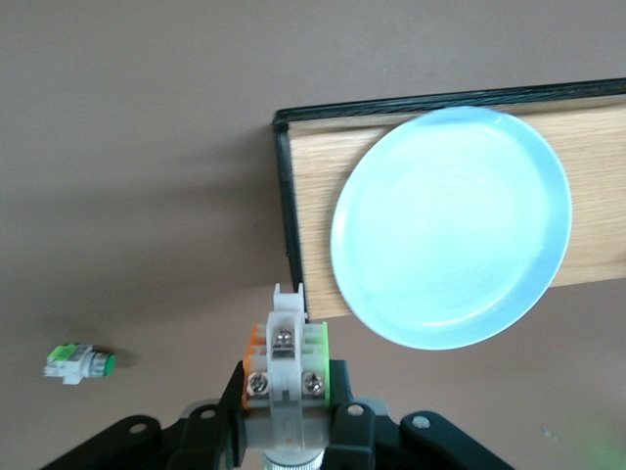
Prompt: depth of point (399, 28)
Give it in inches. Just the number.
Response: 15.8

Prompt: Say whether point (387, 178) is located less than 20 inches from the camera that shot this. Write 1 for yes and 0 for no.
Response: 1

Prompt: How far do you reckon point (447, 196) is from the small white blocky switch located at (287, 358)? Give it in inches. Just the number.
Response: 8.2

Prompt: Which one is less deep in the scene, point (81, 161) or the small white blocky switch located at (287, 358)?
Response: small white blocky switch located at (287, 358)

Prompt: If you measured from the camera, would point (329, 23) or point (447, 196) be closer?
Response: point (447, 196)

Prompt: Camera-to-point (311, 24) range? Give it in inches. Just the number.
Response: 15.3

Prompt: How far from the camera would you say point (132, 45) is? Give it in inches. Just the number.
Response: 14.8

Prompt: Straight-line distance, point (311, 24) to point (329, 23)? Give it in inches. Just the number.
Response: 0.7

